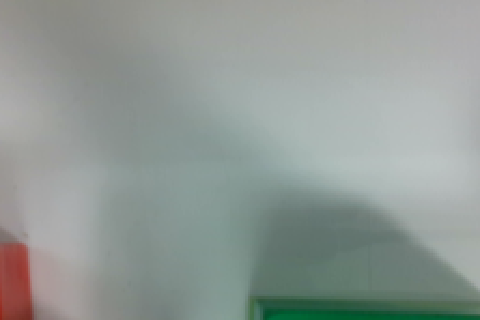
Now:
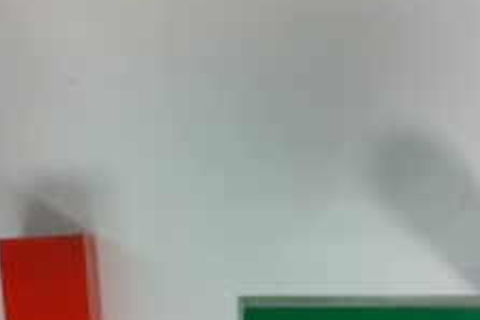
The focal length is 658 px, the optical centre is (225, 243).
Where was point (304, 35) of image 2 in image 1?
out of view
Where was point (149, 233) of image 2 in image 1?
[115, 241]
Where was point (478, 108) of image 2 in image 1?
out of view
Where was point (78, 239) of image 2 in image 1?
out of view
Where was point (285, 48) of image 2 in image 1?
out of view
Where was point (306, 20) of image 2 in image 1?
out of view
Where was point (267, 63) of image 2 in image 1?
out of view
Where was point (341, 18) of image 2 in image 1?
out of view
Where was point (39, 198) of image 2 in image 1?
out of view
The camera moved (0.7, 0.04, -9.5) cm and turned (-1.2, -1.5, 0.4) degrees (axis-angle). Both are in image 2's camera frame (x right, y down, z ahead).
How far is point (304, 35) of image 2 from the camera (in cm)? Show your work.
In image 1: out of view, so can't triangulate
Depth by eye ≈ 25.4 cm
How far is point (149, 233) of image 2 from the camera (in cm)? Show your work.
In image 1: (115, 241)
Lens distortion: small
Without the rotation = (115, 241) rotated by (1.2, 1.5, -0.4) degrees = (133, 228)
Parallax in x = 133 - 149 = -16 px
Pixels from centre = 133 - 225 = -92 px
Depth = (focal length · move right - pixels from centre · move ahead) / parallax = (658 · 0.7 - (-92) · (-9.5)) / (-16) = (460.6 - 874) / (-16) = -413.4 / (-16) = 25.8 cm
